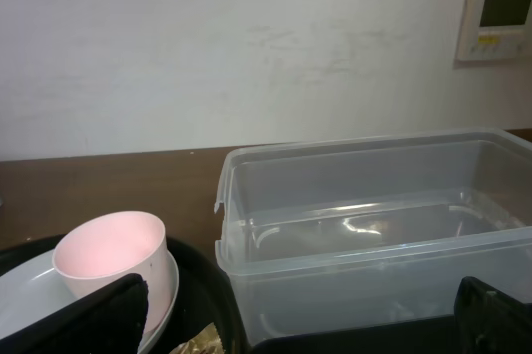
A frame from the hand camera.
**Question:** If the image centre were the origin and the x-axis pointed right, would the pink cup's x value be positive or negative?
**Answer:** negative

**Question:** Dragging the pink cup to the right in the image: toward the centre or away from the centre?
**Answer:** toward the centre

